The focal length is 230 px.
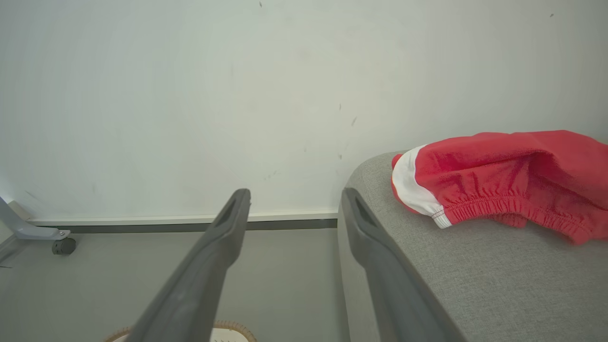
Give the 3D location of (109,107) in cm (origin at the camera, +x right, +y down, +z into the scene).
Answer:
(-48.0, -20.3, 54.5)

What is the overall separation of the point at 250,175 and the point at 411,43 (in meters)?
0.477

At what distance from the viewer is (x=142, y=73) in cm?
50.0

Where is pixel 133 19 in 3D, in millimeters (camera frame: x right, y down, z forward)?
(-346, -345, 440)

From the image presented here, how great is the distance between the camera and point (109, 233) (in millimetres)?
790

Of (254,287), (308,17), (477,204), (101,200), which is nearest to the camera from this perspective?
(477,204)

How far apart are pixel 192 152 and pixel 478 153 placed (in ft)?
1.993

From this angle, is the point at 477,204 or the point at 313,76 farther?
the point at 313,76

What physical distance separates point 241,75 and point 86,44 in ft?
1.135

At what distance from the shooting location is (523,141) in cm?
20.8

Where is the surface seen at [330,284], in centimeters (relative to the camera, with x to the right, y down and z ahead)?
(6.6, 24.1, 58.7)

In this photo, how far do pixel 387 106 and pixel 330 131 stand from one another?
0.452 feet

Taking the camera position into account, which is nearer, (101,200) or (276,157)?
(276,157)

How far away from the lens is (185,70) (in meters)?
0.493

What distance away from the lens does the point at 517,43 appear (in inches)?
16.75

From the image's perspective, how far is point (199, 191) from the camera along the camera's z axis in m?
0.676

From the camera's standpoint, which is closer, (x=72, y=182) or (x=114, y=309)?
(x=114, y=309)

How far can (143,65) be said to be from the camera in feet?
1.607

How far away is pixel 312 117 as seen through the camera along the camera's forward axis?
1.762 ft

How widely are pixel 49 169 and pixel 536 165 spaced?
3.579 feet

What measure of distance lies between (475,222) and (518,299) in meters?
0.091

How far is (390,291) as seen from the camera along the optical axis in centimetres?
6.5

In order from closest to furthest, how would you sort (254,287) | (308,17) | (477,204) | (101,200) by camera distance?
(477,204) < (308,17) < (254,287) < (101,200)
